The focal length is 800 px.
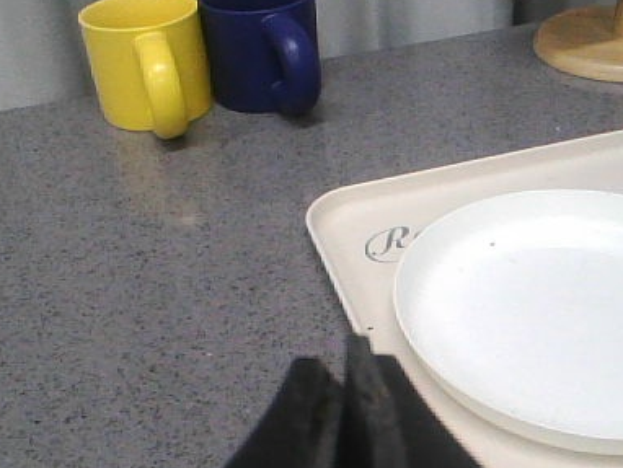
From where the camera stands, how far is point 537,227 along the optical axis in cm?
45.5

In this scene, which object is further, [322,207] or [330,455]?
[322,207]

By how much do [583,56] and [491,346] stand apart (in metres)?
0.34

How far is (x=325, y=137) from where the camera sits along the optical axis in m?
0.58

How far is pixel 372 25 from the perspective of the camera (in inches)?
28.56

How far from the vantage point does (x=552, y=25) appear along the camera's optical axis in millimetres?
690

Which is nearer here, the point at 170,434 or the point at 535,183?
the point at 170,434

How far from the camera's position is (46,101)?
67.0 centimetres

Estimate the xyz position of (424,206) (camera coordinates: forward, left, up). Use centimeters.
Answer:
(48.9, -7.0, 1.7)

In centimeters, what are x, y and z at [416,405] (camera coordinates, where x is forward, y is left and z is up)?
(10.2, -1.3, -2.2)

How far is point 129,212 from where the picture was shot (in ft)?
1.69

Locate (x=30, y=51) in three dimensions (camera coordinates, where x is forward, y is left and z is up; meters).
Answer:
(0.648, 0.224, 0.146)

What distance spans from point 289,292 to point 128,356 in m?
0.09

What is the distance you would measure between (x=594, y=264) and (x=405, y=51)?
334 millimetres

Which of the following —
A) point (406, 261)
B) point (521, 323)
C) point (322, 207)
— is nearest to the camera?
point (521, 323)

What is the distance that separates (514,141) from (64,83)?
0.37m

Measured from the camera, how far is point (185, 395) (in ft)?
1.23

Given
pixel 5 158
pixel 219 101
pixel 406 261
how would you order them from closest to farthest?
pixel 406 261 < pixel 5 158 < pixel 219 101

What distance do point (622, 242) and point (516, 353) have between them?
109 mm

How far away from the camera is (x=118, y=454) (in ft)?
1.15

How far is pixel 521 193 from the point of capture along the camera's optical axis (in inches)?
18.26

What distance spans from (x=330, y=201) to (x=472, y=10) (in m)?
0.31

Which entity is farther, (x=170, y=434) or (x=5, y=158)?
(x=5, y=158)
